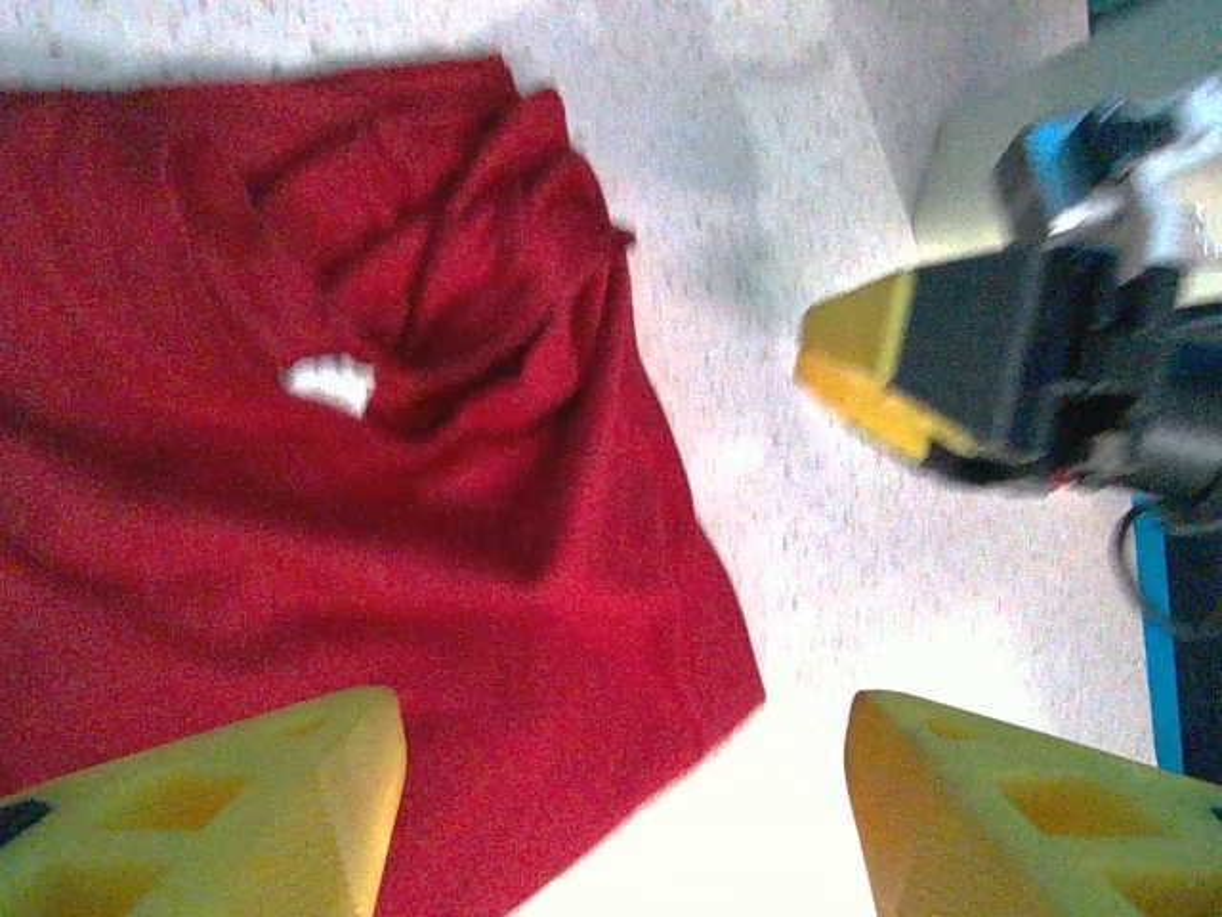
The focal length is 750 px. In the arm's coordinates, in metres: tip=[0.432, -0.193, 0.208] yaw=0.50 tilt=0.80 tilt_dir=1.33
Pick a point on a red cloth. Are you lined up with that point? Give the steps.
Red cloth: at (231, 549)
Going straight down, the gripper lands at: (313, 599)
Error right in the image ≈ -0.024 m
Error up in the image ≈ 0.017 m
Image right, in the arm's axes = (cos(yaw), sin(yaw)) = (cos(0.50), sin(0.50)) = (0.878, 0.479)
Image up, in the arm's axes = (-sin(yaw), cos(yaw)) = (-0.479, 0.878)
Move = error right × image right + error up × image up = -0.024 × (0.878, 0.479) + 0.017 × (-0.479, 0.878) = (-0.029, 0.003) m
Goal = tip + move = (0.432, -0.193) + (-0.029, 0.003) = (0.403, -0.190) m
Distance to move = √((-0.029)² + 0.003²) = 0.029 m
Lined up (within 0.02 m)? 0.029 ≥ 0.02, so no
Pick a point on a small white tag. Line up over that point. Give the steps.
Small white tag: at (333, 381)
Going straight down, the gripper lands at: (313, 599)
Error right in the image ≈ 0.000 m
Error up in the image ≈ 0.068 m
Image right, in the arm's axes = (cos(yaw), sin(yaw)) = (cos(0.50), sin(0.50)) = (0.878, 0.479)
Image up, in the arm's axes = (-sin(yaw), cos(yaw)) = (-0.479, 0.878)
Move = error right × image right + error up × image up = 0.000 × (0.878, 0.479) + 0.068 × (-0.479, 0.878) = (-0.033, 0.060) m
Goal = tip + move = (0.432, -0.193) + (-0.033, 0.060) = (0.399, -0.133) m
Distance to move = √((-0.033)² + 0.060²) = 0.068 m
Lined up to begin with (within 0.02 m)? 0.068 ≥ 0.02, so no
